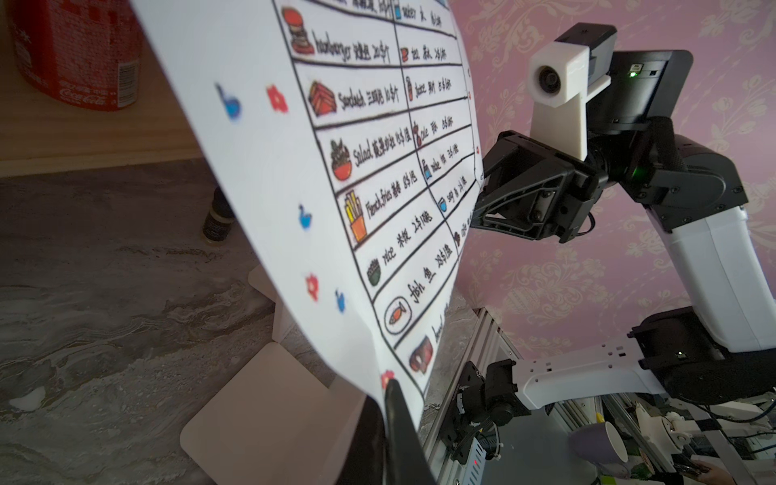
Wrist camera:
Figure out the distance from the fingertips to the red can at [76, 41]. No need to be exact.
Approximately 272 mm.
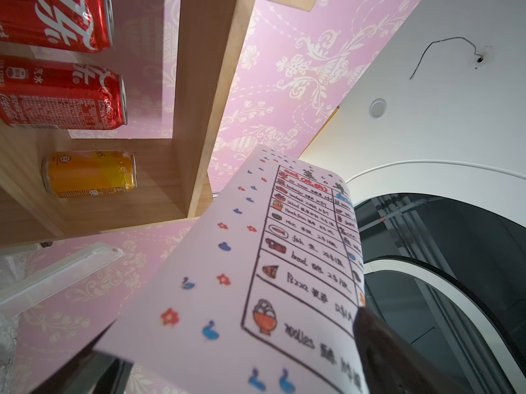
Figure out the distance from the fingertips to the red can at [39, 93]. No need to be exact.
Approximately 270 mm.
